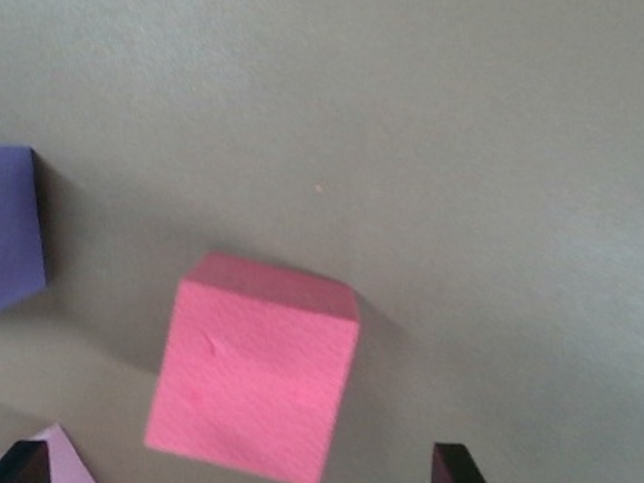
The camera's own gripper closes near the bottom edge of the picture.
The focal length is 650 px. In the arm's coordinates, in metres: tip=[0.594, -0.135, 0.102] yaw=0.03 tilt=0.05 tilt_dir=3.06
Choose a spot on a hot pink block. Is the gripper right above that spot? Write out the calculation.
Hot pink block: pixel (263, 336)
Spot straight below the gripper: (258, 409)
Offset right in the image ≈ 0.003 m
Offset up in the image ≈ 0.025 m
Image right, in the arm's axes = (cos(yaw), sin(yaw)) = (cos(0.03), sin(0.03)) = (1.000, 0.030)
Image up, in the arm's axes = (-sin(yaw), cos(yaw)) = (-0.030, 1.000)
Move = offset right × image right + offset up × image up = 0.003 × (1.000, 0.030) + 0.025 × (-0.030, 1.000) = (0.002, 0.025) m
New position = tip + move = (0.594, -0.135) + (0.002, 0.025) = (0.596, -0.110) m
Distance to move = √(0.002² + 0.025²) = 0.025 m
Lined up (within 0.02 m)? 0.025 ≥ 0.02, so no
